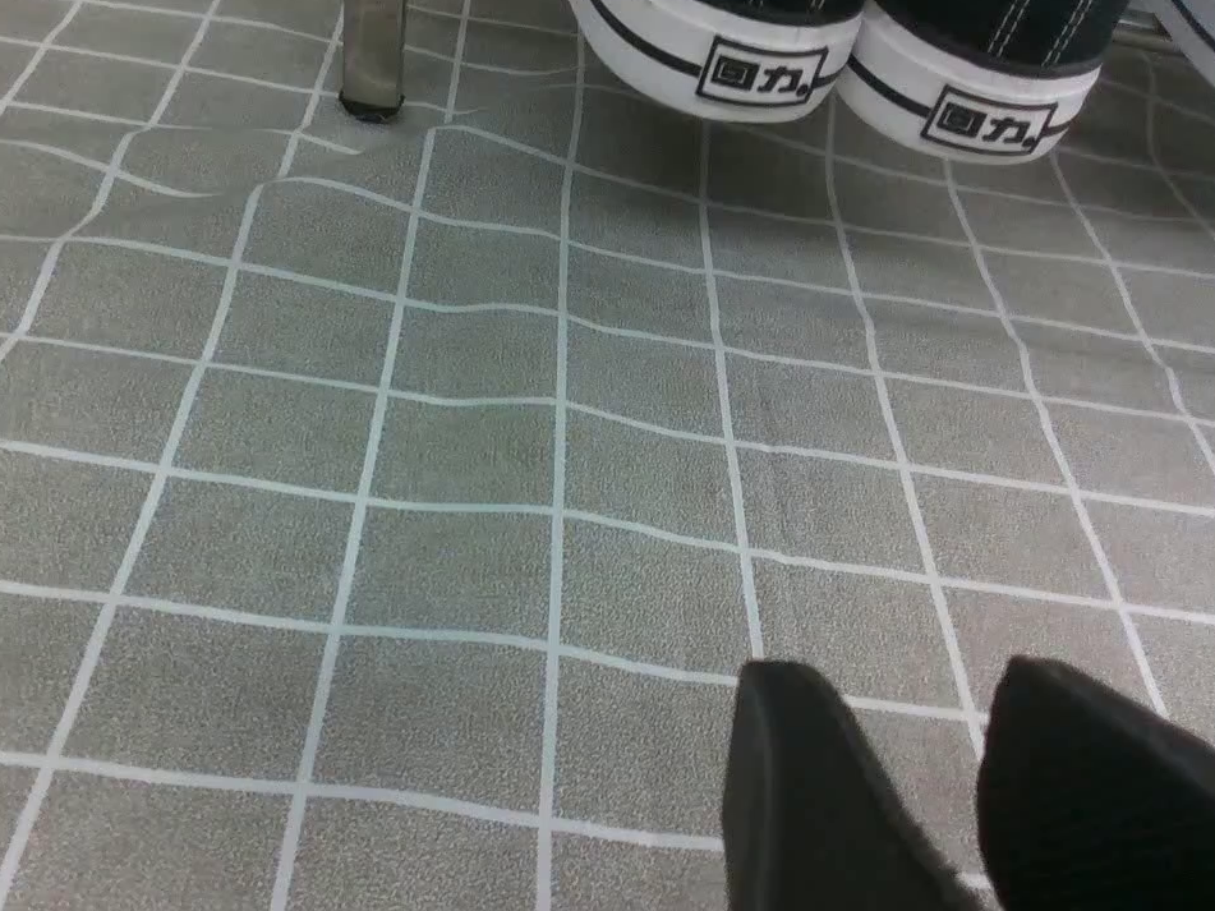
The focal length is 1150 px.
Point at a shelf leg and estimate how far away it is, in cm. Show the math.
Position in the image: (373, 56)
Edges: (340, 55), (404, 57)
Size in the image = sqrt((404 - 340)^2 + (57 - 55)^2) = 64 px
True size: about 2.3 cm
Distance from the camera = focal length * true size / size in the image = 1150 * 2.3 / 64 = 41.3 cm
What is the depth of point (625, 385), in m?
0.336
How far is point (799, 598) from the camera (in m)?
0.287
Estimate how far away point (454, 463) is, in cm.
30.4
